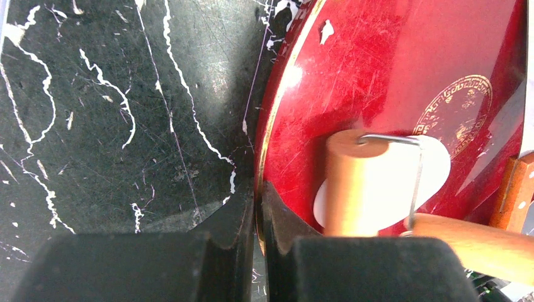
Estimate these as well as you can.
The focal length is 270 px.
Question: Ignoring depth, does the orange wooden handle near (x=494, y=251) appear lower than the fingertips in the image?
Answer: yes

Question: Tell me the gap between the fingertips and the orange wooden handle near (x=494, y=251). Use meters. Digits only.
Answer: 0.121

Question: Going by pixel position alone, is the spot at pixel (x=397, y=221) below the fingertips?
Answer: yes

